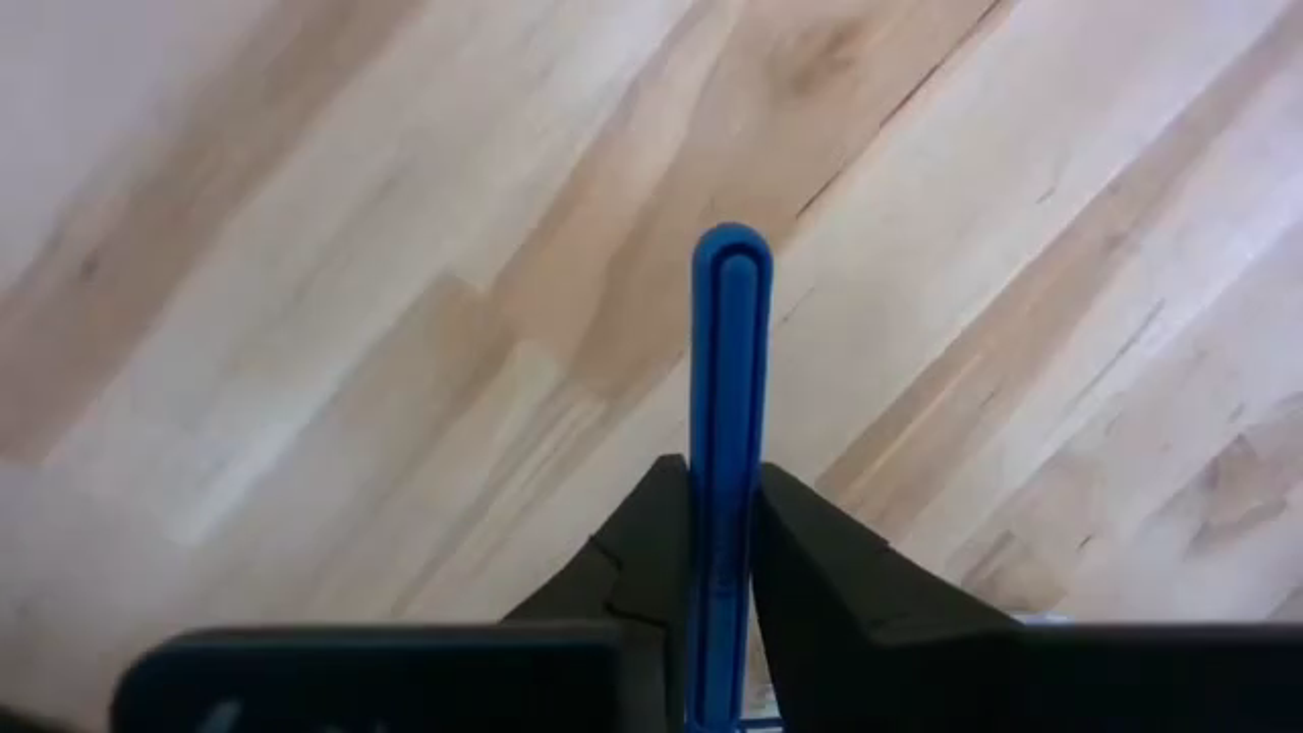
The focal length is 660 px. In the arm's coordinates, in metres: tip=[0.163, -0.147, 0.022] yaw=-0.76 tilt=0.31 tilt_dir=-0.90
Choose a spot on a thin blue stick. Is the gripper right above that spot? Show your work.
Thin blue stick: pixel (729, 369)
Spot straight below the gripper: (674, 429)
Gap right in the picture ≈ -0.004 m
Gap up in the picture ≈ 0.026 m
Picture right, in the arm's axes = (cos(yaw), sin(yaw)) = (cos(-0.76), sin(-0.76)) = (0.725, -0.689)
Picture up, in the arm's axes = (-sin(yaw), cos(yaw)) = (0.689, 0.725)
Move = gap right * picture right + gap up * picture up = -0.004 * (0.725, -0.689) + 0.026 * (0.689, 0.725) = (0.015, 0.022) m
New position = tip + move = (0.163, -0.147) + (0.015, 0.022) = (0.178, -0.125) m
Length of the move = sqrt(0.015^2 + 0.022^2) = 0.027 m
Lined up (within 0.02 m)? 0.027 >= 0.02, so no
